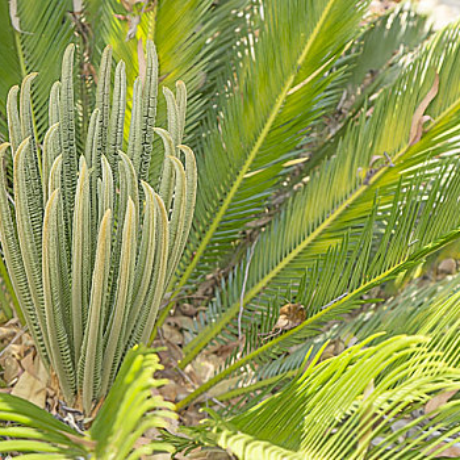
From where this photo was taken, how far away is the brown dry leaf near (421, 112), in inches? Around 50.4 in.
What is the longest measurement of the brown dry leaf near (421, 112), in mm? It measures roughly 102 mm.
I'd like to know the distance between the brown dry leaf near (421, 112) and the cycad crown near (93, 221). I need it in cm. roughly 46.5 cm
